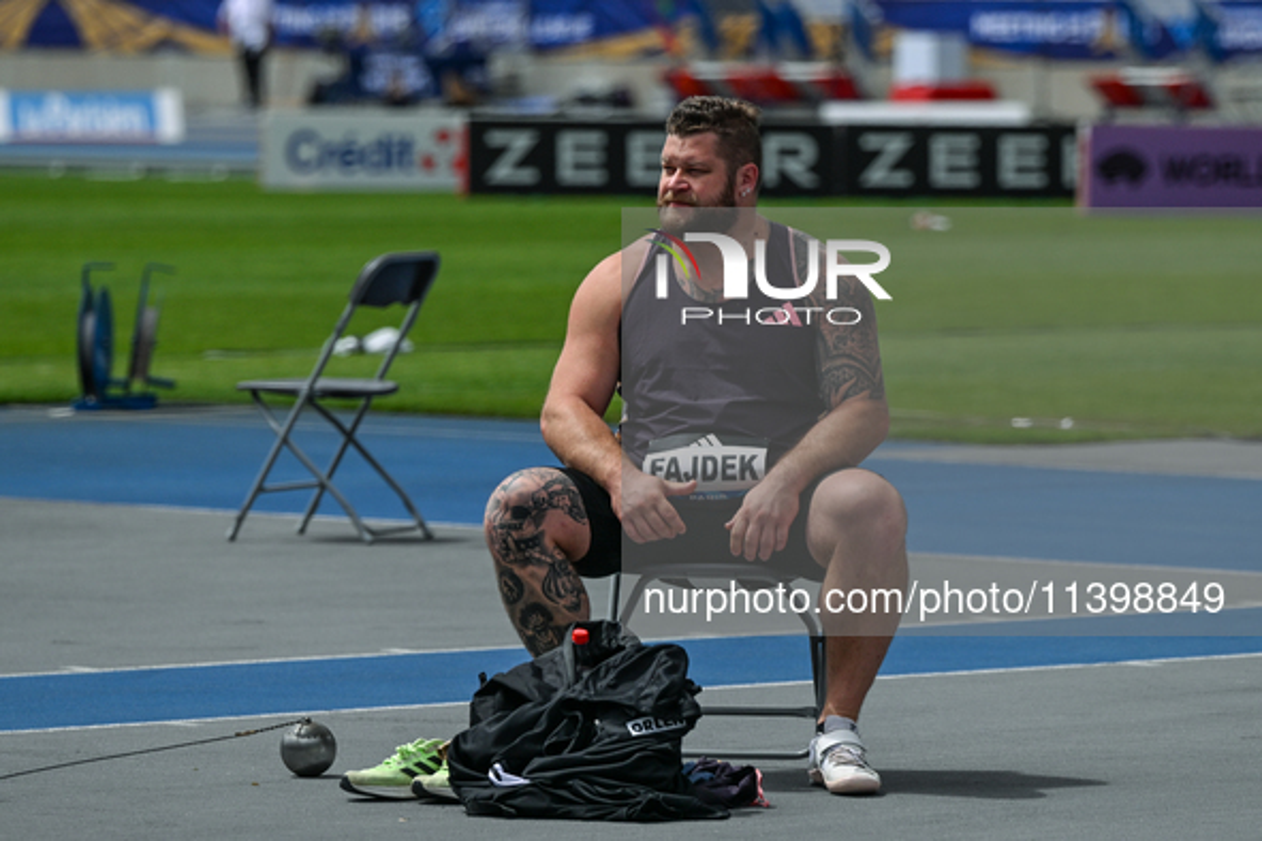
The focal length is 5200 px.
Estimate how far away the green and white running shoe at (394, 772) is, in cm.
1215.6
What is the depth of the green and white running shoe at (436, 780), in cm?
1207.0
